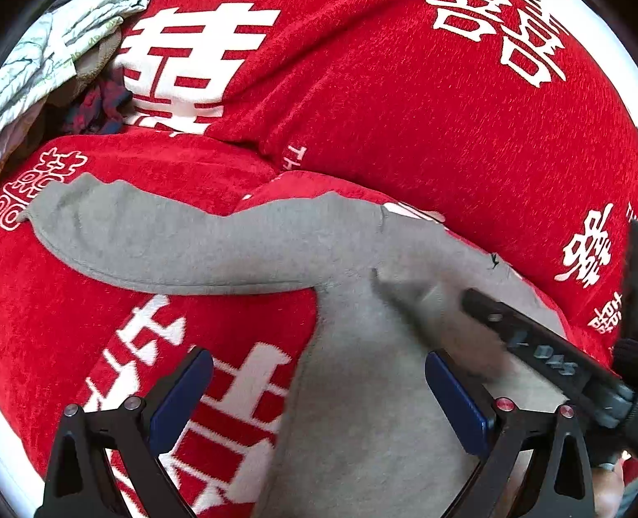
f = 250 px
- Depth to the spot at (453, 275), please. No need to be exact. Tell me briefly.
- Roughly 27cm.
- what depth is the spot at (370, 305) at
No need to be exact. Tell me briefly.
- Somewhere near 20cm.
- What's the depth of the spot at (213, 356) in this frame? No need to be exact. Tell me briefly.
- I'd say 15cm.
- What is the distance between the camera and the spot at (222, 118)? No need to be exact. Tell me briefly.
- The camera is 34cm from the spot at (222, 118).
